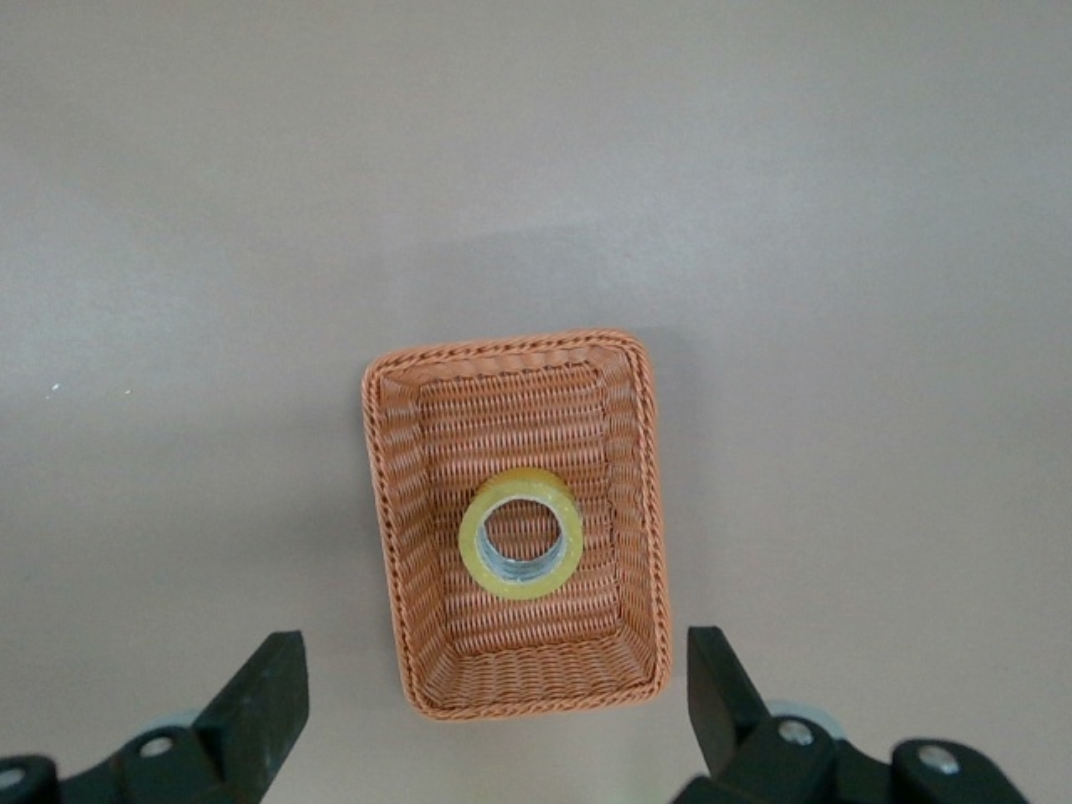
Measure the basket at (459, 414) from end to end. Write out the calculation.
True span ≈ 33.6 cm
Endpoints: (502, 340), (542, 710)
Span in pixels = √((542 − 502)² + (710 − 340)²) = 372 px
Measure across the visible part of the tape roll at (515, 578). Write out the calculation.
True span ≈ 10.8 cm
Endpoints: (459, 533), (582, 533)
Span in pixels = 582 − 459 = 123 px
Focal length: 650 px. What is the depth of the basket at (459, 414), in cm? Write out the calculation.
Depth = focal length × true span / span in pixels = 650 × 33.6 / 372 = 58.7 cm
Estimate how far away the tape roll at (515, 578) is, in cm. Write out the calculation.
Depth = focal length × true span / span in pixels = 650 × 10.8 / 123 = 57.1 cm
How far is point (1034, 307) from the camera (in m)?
0.587
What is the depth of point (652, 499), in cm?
55.6
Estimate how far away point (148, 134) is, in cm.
57.3
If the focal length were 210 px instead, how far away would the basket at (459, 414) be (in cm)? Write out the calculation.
Depth = focal length × true span / span in pixels = 210 × 33.6 / 372 = 19.0 cm
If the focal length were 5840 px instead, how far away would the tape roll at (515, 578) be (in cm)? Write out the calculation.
Depth = focal length × true span / span in pixels = 5840 × 10.8 / 123 = 512.8 cm
